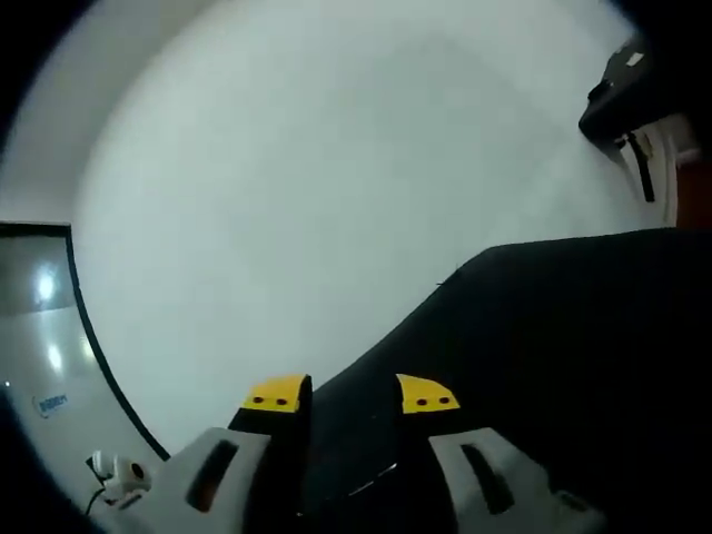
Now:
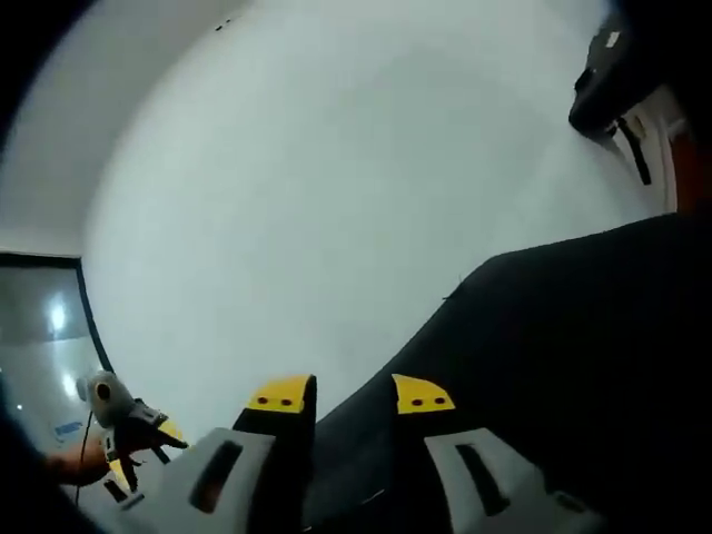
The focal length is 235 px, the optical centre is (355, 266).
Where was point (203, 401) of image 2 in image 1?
[187, 378]
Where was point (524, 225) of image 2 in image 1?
[524, 221]
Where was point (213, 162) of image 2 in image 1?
[211, 133]
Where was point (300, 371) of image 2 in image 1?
[287, 351]
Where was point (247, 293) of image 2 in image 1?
[237, 267]
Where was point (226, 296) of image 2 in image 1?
[215, 270]
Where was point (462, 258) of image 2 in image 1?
[460, 247]
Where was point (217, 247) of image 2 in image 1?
[209, 219]
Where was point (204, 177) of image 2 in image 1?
[201, 147]
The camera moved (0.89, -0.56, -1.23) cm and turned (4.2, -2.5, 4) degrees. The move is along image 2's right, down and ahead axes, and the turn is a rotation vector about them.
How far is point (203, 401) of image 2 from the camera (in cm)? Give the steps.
Same point in image 1: (187, 378)
Lens distortion: too large to triangulate
Depth by eye ≈ 49.5 cm
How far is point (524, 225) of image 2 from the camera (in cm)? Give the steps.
Same point in image 1: (524, 221)
Lens distortion: too large to triangulate
Depth by eye ≈ 38.5 cm
